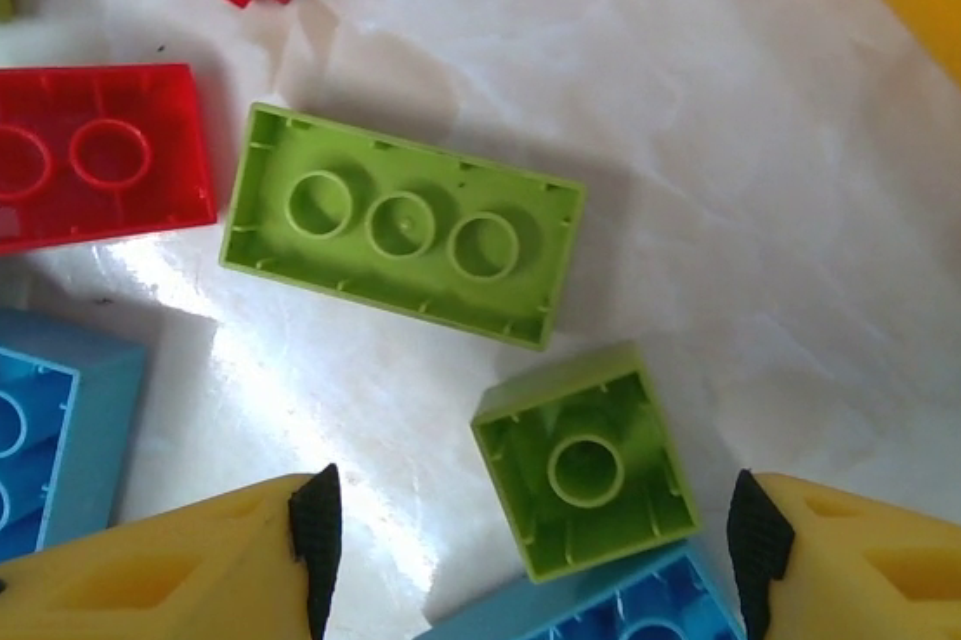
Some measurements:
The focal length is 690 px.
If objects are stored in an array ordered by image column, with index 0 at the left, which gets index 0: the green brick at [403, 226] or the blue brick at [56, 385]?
the blue brick

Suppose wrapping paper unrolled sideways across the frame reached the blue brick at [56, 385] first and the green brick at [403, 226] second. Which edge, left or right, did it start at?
left

